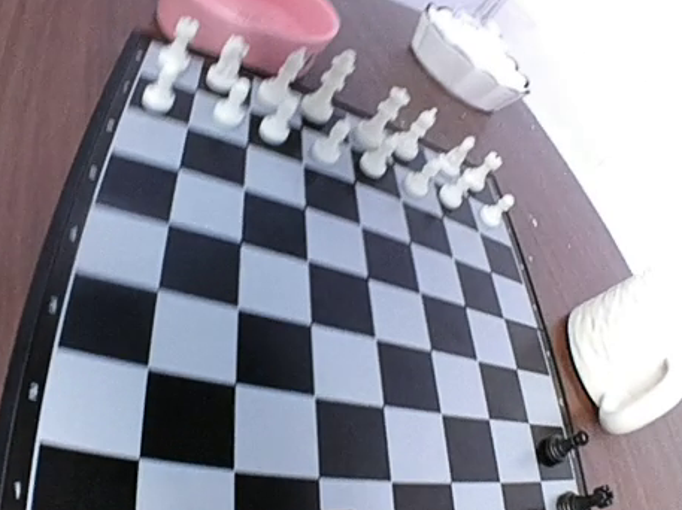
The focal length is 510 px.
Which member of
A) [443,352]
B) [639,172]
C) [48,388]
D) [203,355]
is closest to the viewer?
[48,388]

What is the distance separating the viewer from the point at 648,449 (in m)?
0.327

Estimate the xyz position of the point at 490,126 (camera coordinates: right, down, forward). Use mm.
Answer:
(153, -133, 493)

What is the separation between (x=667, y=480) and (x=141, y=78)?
1.519 ft

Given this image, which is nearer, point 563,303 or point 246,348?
point 246,348

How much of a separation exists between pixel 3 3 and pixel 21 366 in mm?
247

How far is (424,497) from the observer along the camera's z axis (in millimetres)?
183

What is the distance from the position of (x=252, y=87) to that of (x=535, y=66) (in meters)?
0.515

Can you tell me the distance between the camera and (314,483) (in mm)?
163

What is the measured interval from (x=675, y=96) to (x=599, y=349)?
0.377 m

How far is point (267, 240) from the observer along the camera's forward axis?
8.59 inches

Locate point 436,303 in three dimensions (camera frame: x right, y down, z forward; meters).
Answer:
(0.049, 0.024, 0.254)

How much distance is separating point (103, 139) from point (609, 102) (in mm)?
581

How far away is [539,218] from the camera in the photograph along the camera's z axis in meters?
0.428

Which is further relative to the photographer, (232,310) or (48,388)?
(232,310)

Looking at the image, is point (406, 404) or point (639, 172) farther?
point (639, 172)

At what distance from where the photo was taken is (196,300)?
0.598 feet

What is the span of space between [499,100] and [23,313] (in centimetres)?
46.7

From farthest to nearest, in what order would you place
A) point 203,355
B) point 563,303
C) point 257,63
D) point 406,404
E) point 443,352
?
1. point 563,303
2. point 257,63
3. point 443,352
4. point 406,404
5. point 203,355

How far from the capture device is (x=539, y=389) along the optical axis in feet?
0.859

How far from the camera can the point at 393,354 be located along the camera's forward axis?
0.218m

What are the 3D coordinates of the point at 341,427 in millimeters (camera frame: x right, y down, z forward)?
(0, 65, 183)

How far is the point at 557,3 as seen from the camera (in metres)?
0.613
